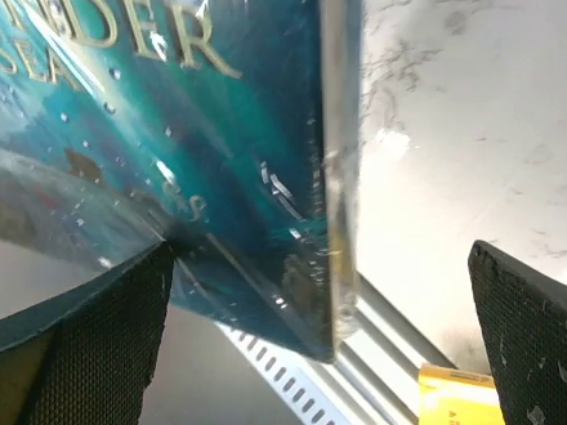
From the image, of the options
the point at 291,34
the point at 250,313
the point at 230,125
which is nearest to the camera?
the point at 291,34

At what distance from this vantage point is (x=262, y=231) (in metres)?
0.121

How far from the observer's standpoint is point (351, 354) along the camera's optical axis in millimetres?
371

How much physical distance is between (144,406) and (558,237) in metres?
0.446

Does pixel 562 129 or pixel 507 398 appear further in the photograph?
pixel 562 129

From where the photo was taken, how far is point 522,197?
0.898ft

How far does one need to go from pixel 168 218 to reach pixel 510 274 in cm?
8.9

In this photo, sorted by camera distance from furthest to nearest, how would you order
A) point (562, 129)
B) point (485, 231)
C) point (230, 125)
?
1. point (485, 231)
2. point (562, 129)
3. point (230, 125)

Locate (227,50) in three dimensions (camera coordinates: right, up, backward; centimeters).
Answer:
(-1.0, 3.0, -9.3)

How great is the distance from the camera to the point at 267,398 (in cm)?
43.3

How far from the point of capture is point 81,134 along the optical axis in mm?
138

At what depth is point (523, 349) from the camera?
106 mm

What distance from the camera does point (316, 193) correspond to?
0.343 feet

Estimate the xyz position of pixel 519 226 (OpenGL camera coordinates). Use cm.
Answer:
(13.5, -0.8, -27.8)

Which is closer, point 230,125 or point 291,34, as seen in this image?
point 291,34

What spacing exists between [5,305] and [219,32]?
0.700 m

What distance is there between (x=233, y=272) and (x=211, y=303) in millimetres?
25

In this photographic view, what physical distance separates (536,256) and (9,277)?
2.036ft

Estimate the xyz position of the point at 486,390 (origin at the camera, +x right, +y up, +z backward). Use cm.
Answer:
(11.4, -10.0, -27.9)

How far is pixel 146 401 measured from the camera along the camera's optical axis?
54.3cm

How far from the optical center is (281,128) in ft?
0.324

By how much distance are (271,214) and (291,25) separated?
0.149ft

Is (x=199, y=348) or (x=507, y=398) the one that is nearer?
(x=507, y=398)
